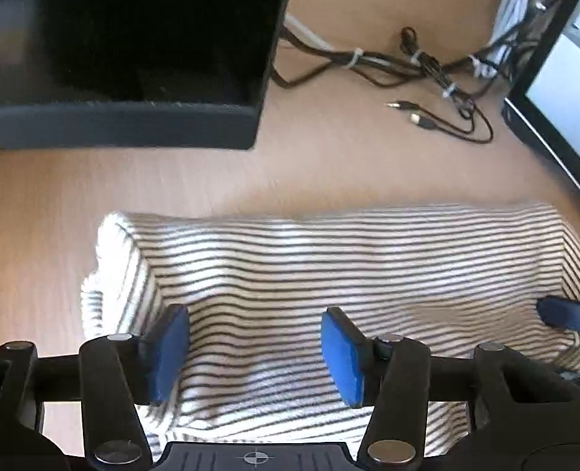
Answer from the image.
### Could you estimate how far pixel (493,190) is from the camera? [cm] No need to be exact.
36 cm

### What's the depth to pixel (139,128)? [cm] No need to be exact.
14 cm

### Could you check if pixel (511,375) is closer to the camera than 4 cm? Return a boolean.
false

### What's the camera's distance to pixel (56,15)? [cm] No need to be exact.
11 cm

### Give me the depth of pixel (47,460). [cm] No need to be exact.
6 cm

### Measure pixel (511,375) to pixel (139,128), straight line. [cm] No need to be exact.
13 cm

